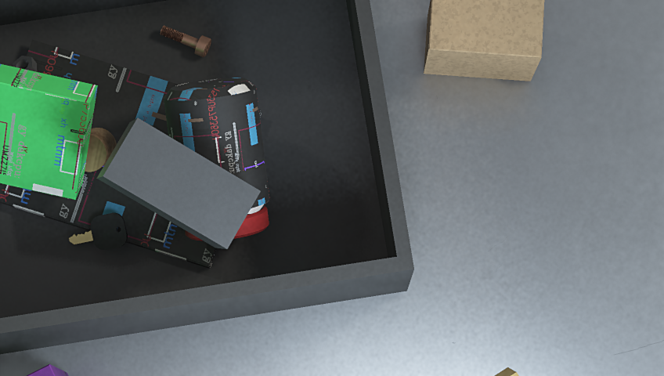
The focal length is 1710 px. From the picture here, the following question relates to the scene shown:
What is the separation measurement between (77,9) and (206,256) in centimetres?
21.5

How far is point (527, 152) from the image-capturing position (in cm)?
129.6

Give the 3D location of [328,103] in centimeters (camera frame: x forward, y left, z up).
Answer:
(130.0, 0.3, 6.4)

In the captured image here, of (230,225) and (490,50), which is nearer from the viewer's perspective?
(230,225)

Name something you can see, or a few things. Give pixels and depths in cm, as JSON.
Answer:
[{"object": "bolt", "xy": [188, 40], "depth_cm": 129.8}, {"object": "block", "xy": [178, 184], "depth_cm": 114.6}]

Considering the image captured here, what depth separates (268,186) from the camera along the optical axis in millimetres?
1289

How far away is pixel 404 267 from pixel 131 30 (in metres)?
0.31

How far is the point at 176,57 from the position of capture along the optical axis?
4.288 ft

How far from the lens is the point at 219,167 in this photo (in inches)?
45.35

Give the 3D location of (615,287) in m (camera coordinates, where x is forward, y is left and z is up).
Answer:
(1.277, -0.211, -0.075)

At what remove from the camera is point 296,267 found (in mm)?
1277

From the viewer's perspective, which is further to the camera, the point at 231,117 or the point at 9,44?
the point at 9,44

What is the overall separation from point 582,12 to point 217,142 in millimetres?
315

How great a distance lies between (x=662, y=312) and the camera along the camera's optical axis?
4.178 feet

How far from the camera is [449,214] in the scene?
1287mm

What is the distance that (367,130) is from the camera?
4.232 ft

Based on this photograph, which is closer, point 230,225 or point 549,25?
point 230,225

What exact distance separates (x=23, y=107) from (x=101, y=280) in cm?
15.2
